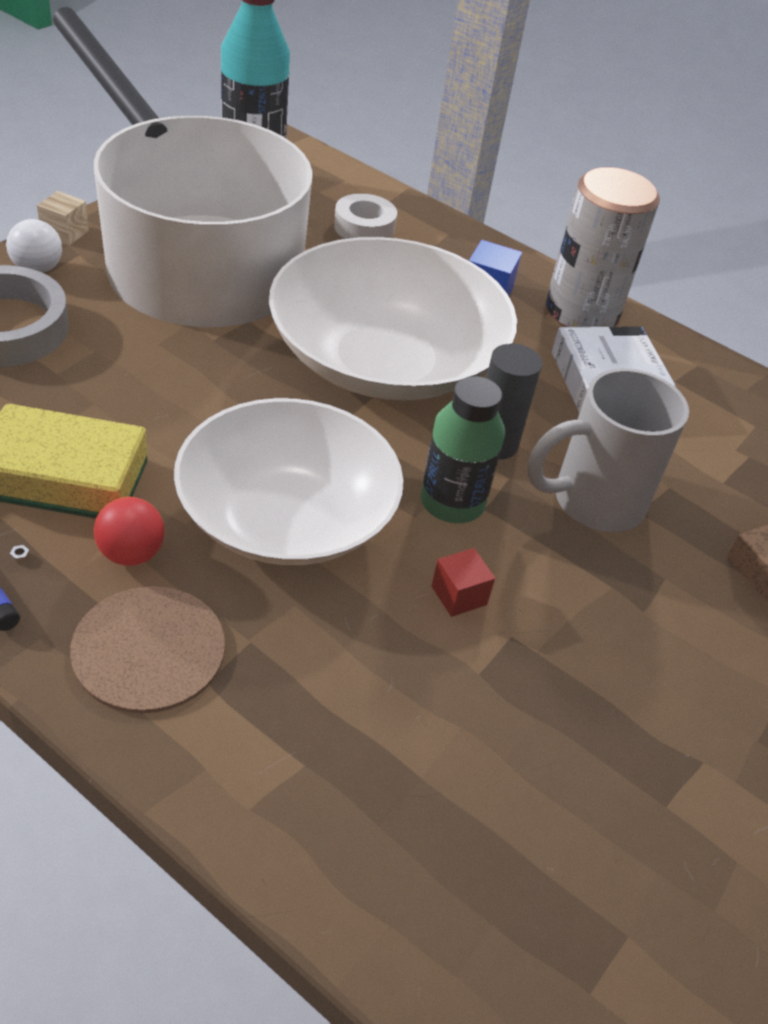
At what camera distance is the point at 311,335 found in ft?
2.697

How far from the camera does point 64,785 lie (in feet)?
5.019

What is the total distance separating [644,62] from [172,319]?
11.018 feet

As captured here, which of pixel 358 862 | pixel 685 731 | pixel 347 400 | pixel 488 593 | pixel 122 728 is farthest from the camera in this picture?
pixel 347 400

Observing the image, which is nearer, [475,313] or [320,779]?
[320,779]

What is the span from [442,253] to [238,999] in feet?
3.325

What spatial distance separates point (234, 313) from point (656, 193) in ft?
1.141

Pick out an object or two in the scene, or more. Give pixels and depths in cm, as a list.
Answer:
- nut (17, 551): 64.9 cm
- can (601, 248): 82.3 cm

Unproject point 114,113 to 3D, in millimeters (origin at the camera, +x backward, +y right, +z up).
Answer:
(-2958, -771, 1139)

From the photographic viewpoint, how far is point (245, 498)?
70.0cm

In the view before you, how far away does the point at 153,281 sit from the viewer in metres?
0.806

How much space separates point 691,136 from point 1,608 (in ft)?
10.493

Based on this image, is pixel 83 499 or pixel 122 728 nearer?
pixel 122 728

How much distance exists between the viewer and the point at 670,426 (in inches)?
27.73

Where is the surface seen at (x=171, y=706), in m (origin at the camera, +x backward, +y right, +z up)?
(-0.585, -0.120, -0.110)

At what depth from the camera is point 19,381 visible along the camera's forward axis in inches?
29.97

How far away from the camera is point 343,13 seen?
3.652m

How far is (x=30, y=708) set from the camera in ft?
1.890
